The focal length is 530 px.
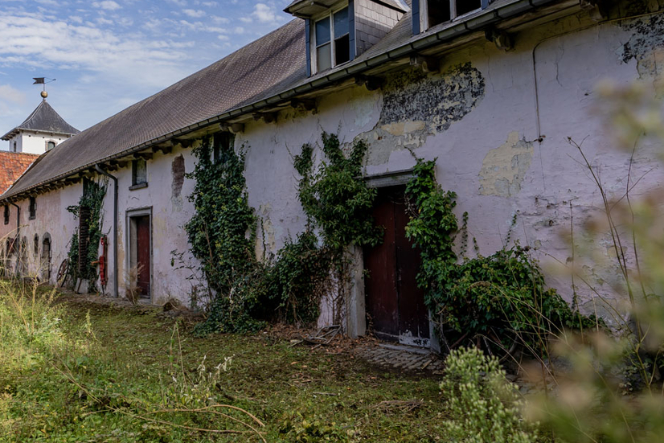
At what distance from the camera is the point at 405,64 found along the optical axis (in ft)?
23.5

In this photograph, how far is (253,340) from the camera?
835 centimetres

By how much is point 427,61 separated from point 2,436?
19.9ft

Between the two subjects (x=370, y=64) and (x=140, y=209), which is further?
(x=140, y=209)

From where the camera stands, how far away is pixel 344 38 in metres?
8.79

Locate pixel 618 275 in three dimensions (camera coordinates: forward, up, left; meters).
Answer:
(5.43, -0.51, -2.79)

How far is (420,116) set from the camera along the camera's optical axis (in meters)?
7.24

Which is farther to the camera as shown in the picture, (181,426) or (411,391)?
(411,391)

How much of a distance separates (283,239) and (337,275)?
1336mm

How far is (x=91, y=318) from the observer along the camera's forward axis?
34.6 ft

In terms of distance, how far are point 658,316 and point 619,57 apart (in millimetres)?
5542

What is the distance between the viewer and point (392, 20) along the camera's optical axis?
8962mm

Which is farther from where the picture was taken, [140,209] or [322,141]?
[140,209]

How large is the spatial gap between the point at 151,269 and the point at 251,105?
569cm

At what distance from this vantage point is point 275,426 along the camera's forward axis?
4.63 m

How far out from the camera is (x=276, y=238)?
30.8 feet

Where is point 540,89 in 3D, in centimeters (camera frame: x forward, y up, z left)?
(605, 150, -234)

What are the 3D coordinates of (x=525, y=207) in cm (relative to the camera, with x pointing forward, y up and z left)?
(616, 17, -218)

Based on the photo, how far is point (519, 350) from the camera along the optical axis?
602 cm

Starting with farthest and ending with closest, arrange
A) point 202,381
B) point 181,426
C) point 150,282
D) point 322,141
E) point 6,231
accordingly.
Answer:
point 6,231 > point 150,282 > point 322,141 > point 202,381 > point 181,426

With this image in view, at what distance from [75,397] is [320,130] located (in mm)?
5299

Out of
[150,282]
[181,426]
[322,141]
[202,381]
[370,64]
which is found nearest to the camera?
[181,426]

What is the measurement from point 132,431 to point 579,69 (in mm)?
5609
